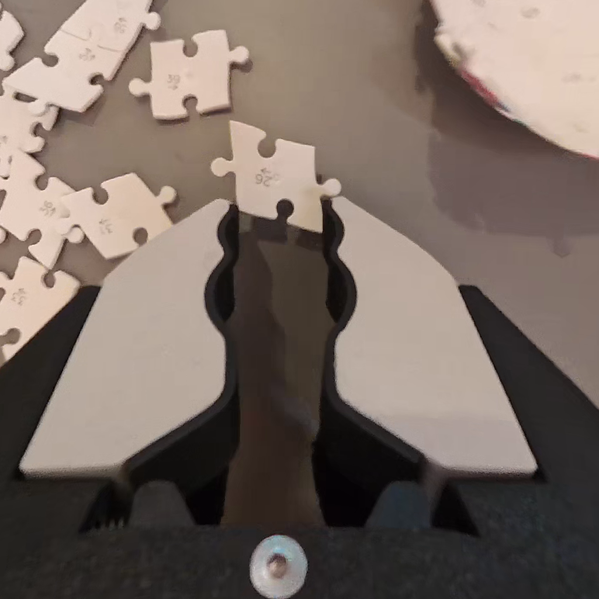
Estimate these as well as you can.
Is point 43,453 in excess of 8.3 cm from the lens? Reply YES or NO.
NO
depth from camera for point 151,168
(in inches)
6.2 in
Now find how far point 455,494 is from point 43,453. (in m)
0.055 m
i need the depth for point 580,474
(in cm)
6.6 cm
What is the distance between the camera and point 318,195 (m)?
0.150 m
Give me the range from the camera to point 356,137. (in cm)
15.3 cm
